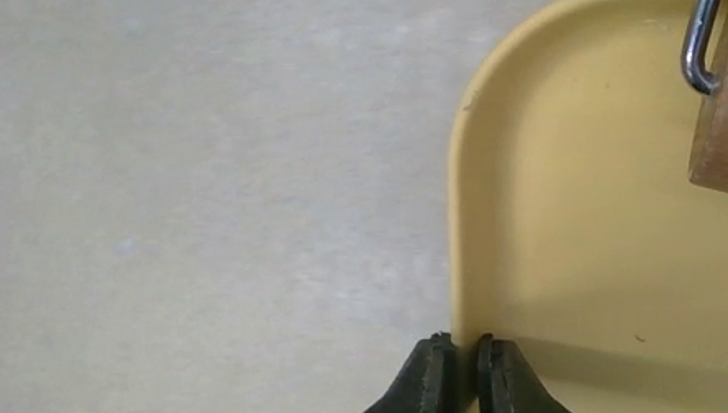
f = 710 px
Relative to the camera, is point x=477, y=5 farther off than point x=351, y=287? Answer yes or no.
no
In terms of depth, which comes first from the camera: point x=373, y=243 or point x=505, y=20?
point x=505, y=20
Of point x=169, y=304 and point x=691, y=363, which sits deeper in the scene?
point x=169, y=304
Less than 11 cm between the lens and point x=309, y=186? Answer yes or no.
no
